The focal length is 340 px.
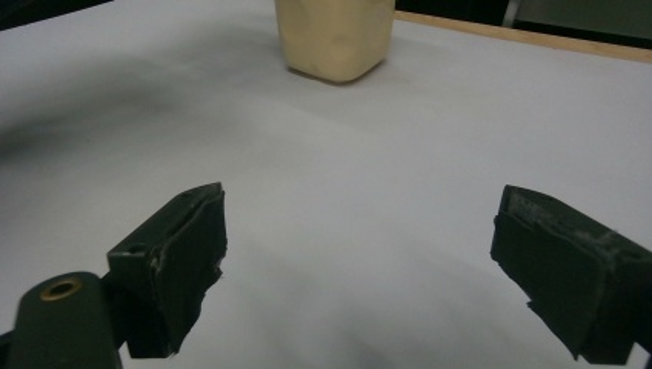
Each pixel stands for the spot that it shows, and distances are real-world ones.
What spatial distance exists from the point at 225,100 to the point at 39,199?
145 millimetres

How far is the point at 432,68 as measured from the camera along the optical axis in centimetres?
31.1

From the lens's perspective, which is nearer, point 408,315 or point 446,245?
point 408,315

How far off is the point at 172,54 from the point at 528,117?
0.348 meters

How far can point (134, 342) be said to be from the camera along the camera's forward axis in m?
0.065

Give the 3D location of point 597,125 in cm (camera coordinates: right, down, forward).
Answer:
(19.3, -4.2, 23.5)

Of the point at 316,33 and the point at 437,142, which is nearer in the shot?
the point at 437,142

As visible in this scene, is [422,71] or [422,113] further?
[422,71]

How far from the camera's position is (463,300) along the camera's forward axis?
5.80 inches

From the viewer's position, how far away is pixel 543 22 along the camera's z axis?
1.408m

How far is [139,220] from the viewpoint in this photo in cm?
18.9

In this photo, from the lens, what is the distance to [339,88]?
289 mm

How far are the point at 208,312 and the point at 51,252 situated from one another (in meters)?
0.100

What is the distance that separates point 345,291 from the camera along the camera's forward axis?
15.3 cm

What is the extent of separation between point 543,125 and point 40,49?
52.3 cm

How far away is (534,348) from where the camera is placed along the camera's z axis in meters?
0.132

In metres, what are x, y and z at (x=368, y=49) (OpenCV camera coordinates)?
(0.036, -0.112, 0.279)
